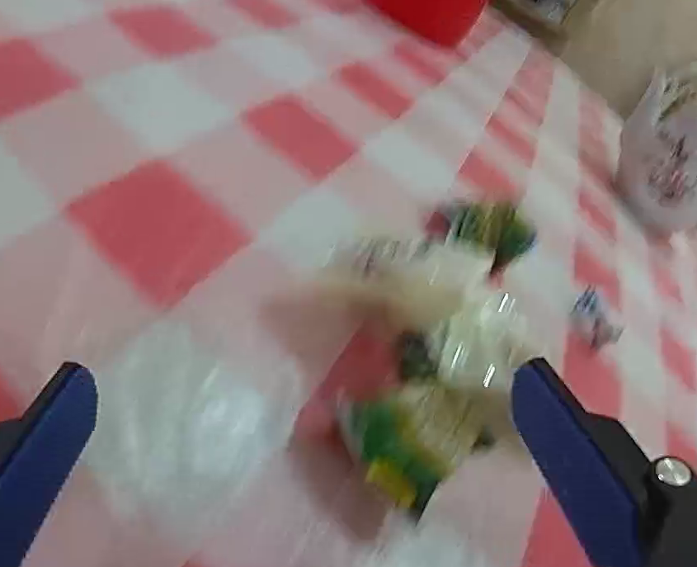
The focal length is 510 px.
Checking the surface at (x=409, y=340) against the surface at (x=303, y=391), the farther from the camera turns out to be the surface at (x=409, y=340).
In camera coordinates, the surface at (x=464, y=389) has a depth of 7.1 inches.
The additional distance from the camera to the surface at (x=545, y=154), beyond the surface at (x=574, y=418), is 14.5 inches.
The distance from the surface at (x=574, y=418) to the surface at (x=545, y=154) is 16.7 inches.
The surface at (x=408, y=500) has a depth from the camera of 6.0 inches.
